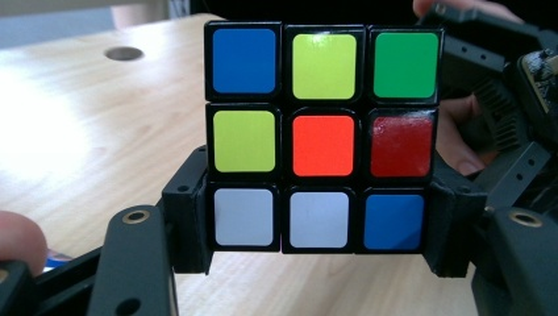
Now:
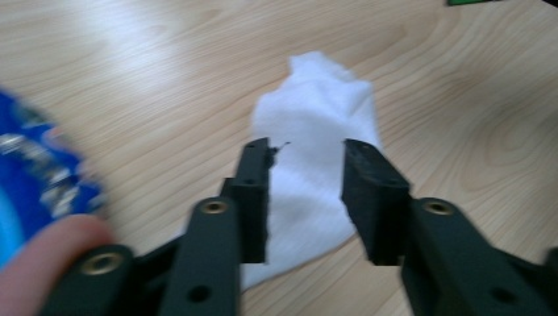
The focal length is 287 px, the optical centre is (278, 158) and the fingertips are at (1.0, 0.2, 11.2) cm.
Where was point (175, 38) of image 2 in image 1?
[117, 156]
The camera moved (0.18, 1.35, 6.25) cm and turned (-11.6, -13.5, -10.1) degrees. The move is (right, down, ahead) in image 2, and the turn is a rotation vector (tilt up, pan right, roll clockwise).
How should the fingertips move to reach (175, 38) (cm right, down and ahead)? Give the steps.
Match in image 1: (117, 156)
Lens distortion: small
Without the rotation = (117, 156) rotated by (11.6, 13.5, 10.1) degrees = (201, 79)
Parallax in y = 79 - 38 = 41 px
Pixels from centre = 79 - 158 = -79 px
Depth = (focal length × move down - pixels from centre × move ahead) / parallax = (287 × 1.35 - (-79) × 6.25) / 41 = (387.45 - (-493.75)) / 41 = 881.2 / 41 = 21.5 cm
Right of the camera = (x - centre x) × depth / focal length = (175 - 278) × 21.5 / 287 = -7.7 cm
Down from the camera = (y - centre y) × depth / focal length = (38 - 158) × 21.5 / 287 = -9.0 cm
Offset = (right, down, depth) - fingertips = (-7.7, -9.0, 21.5) - (1.0, 0.2, 11.2) = (-8.7, -9.2, 10.3) cm
Would closing now pinch that exact spot? no
